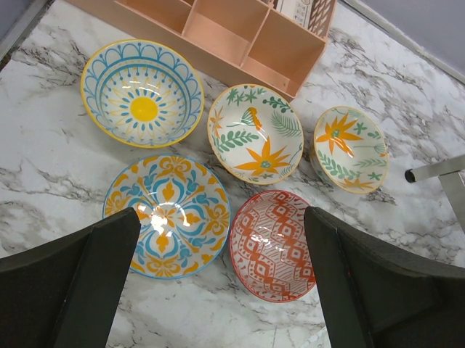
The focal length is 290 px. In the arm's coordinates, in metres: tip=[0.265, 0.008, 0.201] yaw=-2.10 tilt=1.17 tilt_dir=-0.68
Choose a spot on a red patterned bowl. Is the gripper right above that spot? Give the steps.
Red patterned bowl: pixel (269, 249)
Where the gripper would land: (172, 236)
Gap right in the image ≈ 0.117 m
Gap up in the image ≈ -0.014 m
Image right, in the arm's axes = (cos(yaw), sin(yaw)) = (cos(-2.10), sin(-2.10)) = (-0.505, -0.863)
Image up, in the arm's axes = (-sin(yaw), cos(yaw)) = (0.863, -0.505)
Move = gap right × image right + gap up × image up = 0.117 × (-0.505, -0.863) + (-0.014) × (0.863, -0.505) = (-0.071, -0.094) m
Target = tip + move = (0.265, 0.008) + (-0.071, -0.094) = (0.194, -0.086) m
Distance to move = √((-0.071)² + (-0.094)²) = 0.118 m
Lined up (within 0.02 m)? 0.118 ≥ 0.02, so no
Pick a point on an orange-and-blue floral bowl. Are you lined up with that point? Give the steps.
Orange-and-blue floral bowl: pixel (178, 199)
Where the gripper would land: (172, 236)
Gap right in the image ≈ 0.004 m
Gap up in the image ≈ 0.042 m
Image right, in the arm's axes = (cos(yaw), sin(yaw)) = (cos(-2.10), sin(-2.10)) = (-0.505, -0.863)
Image up, in the arm's axes = (-sin(yaw), cos(yaw)) = (0.863, -0.505)
Move = gap right × image right + gap up × image up = 0.004 × (-0.505, -0.863) + 0.042 × (0.863, -0.505) = (0.034, -0.025) m
Target = tip + move = (0.265, 0.008) + (0.034, -0.025) = (0.299, -0.017) m
Distance to move = √(0.034² + (-0.025)²) = 0.042 m
Lined up (within 0.02 m)? 0.042 ≥ 0.02, so no
